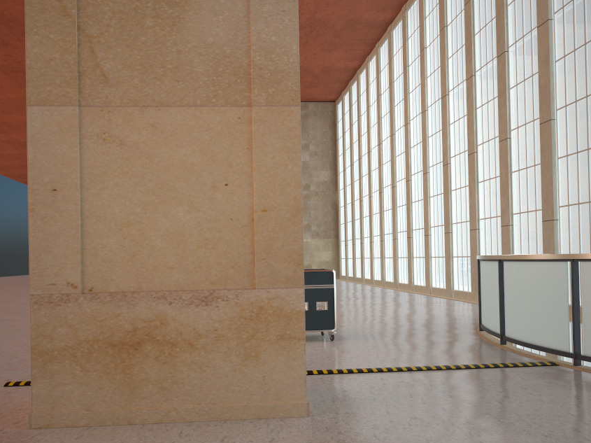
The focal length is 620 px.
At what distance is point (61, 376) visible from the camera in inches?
261

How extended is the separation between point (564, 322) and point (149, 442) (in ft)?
23.0

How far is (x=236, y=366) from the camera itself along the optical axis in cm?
685

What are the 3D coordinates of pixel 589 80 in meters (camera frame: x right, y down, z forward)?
(9.27, -4.45, 20.07)

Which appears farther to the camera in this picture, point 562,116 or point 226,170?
point 562,116

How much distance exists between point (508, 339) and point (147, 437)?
25.7ft

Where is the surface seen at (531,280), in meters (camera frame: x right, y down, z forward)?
(4.11, 1.04, 10.88)

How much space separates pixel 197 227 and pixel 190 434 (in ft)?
7.32

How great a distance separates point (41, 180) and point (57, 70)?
1.22 metres

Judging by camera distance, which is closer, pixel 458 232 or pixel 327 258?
pixel 458 232

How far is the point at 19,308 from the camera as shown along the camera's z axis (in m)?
24.5

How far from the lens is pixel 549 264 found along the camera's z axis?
10351 millimetres

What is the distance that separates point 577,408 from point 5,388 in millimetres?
7593

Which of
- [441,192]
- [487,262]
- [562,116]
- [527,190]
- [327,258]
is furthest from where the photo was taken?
[327,258]

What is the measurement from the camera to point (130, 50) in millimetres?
6968

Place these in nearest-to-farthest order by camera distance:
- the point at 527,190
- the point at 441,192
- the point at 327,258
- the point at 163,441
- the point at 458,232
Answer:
the point at 163,441
the point at 527,190
the point at 458,232
the point at 441,192
the point at 327,258

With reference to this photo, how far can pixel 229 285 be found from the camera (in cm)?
693

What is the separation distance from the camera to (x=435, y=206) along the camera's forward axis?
1346 inches

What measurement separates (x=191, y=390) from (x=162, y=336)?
2.27ft

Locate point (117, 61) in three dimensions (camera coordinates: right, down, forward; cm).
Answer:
(-199, -178, 694)

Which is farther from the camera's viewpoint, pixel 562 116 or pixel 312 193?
pixel 312 193

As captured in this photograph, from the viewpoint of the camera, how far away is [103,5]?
697 centimetres

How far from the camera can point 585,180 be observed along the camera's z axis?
66.3 feet
